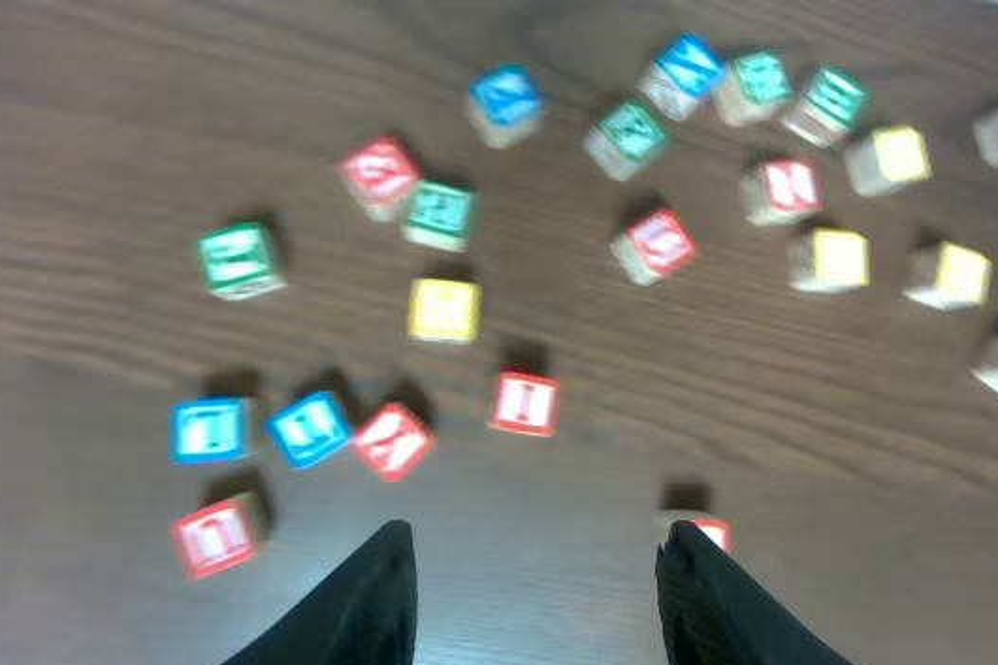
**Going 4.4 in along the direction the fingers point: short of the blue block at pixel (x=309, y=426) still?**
yes

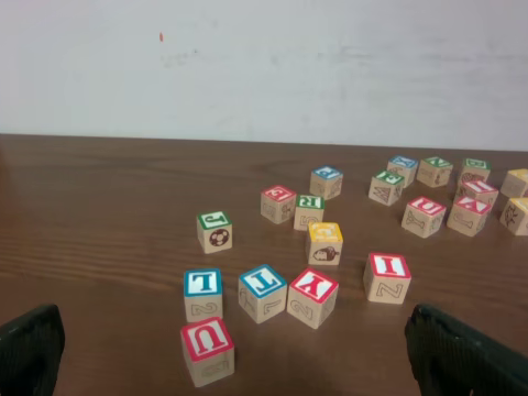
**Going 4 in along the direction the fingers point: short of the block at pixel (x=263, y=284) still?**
yes

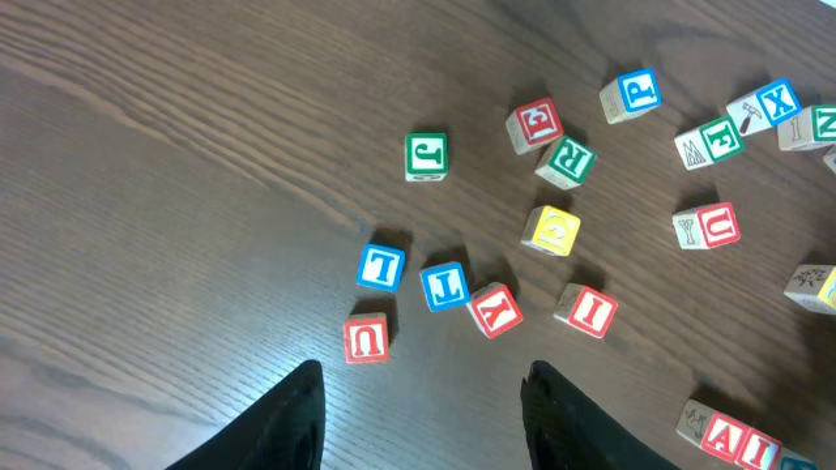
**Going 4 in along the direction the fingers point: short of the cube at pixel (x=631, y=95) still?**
yes

